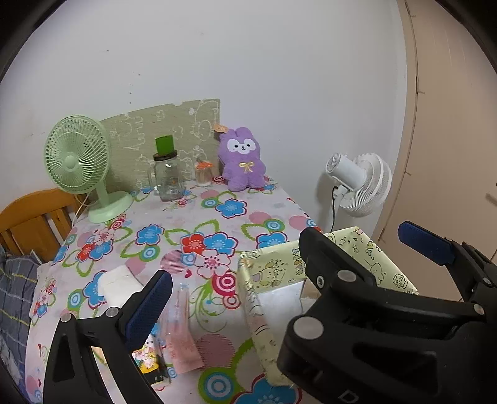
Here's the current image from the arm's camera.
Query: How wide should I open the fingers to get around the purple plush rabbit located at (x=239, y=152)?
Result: about 11.8 centimetres
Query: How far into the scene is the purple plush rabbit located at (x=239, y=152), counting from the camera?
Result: about 56.6 centimetres
